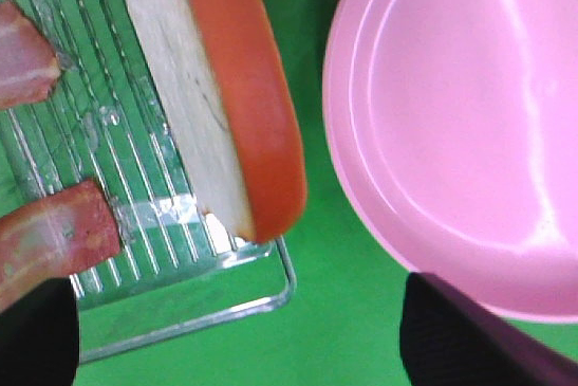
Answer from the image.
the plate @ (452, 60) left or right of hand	right
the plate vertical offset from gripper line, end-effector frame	3.5 centimetres up
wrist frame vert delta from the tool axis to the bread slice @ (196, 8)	6.5 centimetres up
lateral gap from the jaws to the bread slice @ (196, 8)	1.0 centimetres left
